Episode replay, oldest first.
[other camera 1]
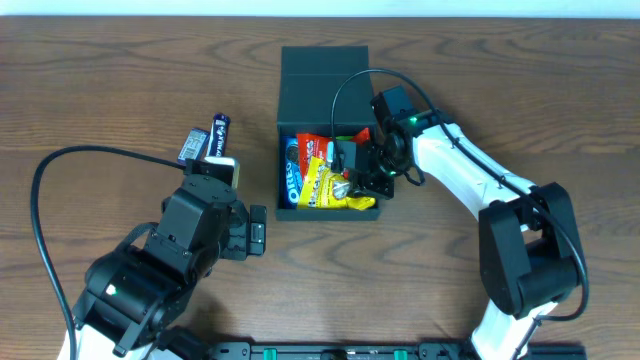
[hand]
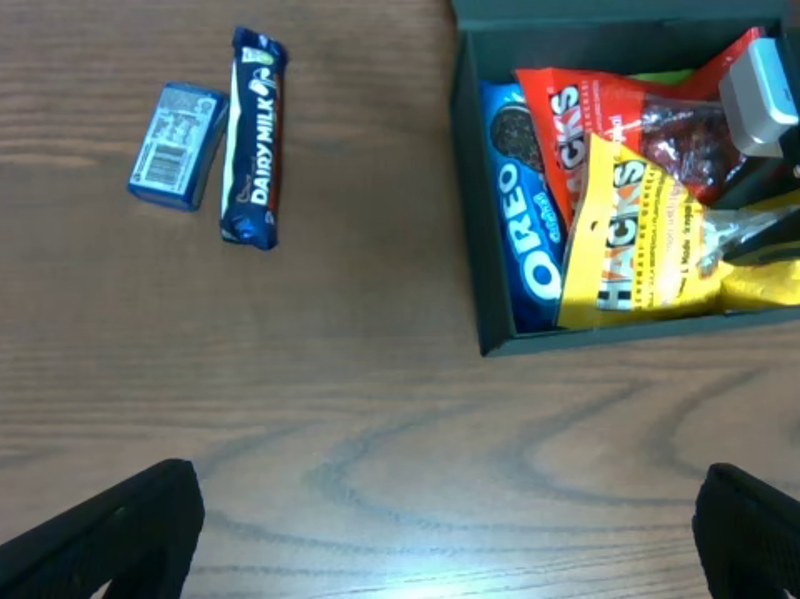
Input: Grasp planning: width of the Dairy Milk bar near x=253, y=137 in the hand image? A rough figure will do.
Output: roughly 0.03 m
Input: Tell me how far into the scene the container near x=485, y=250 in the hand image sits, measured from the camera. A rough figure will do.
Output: roughly 0.31 m
